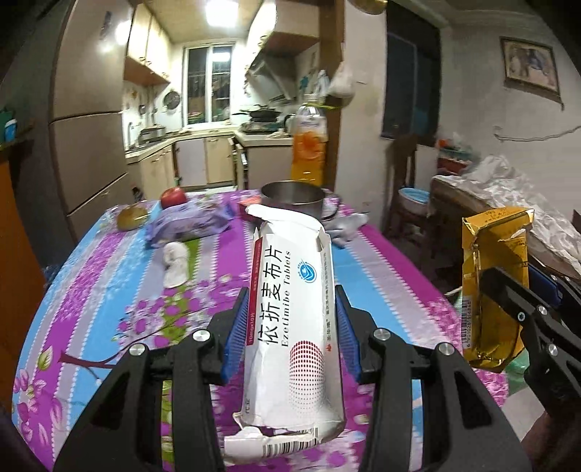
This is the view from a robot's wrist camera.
| measured depth of the greenish fruit at pixel (133, 216) | 0.459 meters. |
| depth of the white tablet box at pixel (290, 308) | 0.103 meters. |
| the orange drink bottle at pixel (308, 145) z-depth | 0.518 meters. |
| estimated depth of the purple bag at pixel (193, 222) | 0.417 meters. |
| distance the greenish fruit at pixel (133, 216) to the red apple at pixel (173, 198) | 0.121 meters. |
| farther object (the spot at (364, 84) | the red apple at pixel (173, 198)) | The spot at (364, 84). |
| the crumpled white tissue at pixel (176, 267) z distance from camera | 0.332 meters. |
